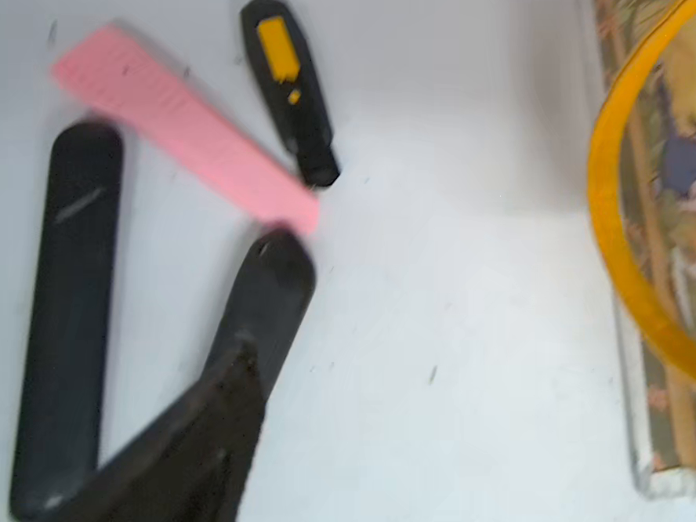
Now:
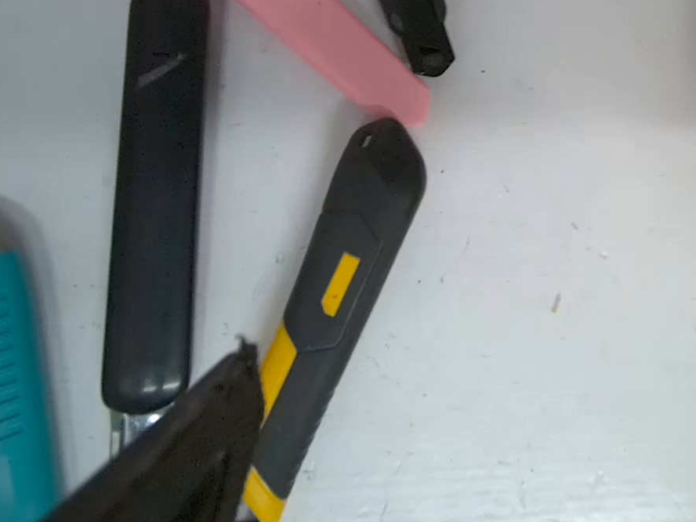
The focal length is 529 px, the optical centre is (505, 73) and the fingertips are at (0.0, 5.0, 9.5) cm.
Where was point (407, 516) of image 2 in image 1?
out of view
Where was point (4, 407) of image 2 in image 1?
out of view
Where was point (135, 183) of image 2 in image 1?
[50, 306]
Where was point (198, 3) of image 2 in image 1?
[114, 143]
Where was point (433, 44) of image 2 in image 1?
[322, 162]
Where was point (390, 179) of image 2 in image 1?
[284, 280]
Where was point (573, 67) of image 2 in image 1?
[441, 171]
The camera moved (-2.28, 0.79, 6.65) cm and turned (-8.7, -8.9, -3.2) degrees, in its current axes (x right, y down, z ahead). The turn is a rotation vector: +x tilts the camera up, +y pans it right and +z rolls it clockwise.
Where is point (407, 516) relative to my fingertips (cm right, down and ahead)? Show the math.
In image 1: out of view, so can't triangulate
Estimated depth ≈ 20.3 cm
Right of the camera ≈ -3.8 cm
Down from the camera ≈ 16.0 cm
From the fingertips = (right, down, depth) − fingertips = (-3.8, 16.0, 20.3) − (0.0, 5.0, 9.5) = (-3.8, 11.0, 10.8) cm
Between the fingers? no
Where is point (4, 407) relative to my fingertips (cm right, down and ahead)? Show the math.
In image 1: out of view, so can't triangulate
Estimated depth ≈ 17.1 cm
Right of the camera ≈ -16.3 cm
Down from the camera ≈ 10.2 cm
From the fingertips = (right, down, depth) − fingertips = (-16.3, 10.2, 17.1) − (0.0, 5.0, 9.5) = (-16.3, 5.2, 7.6) cm
Between the fingers? no
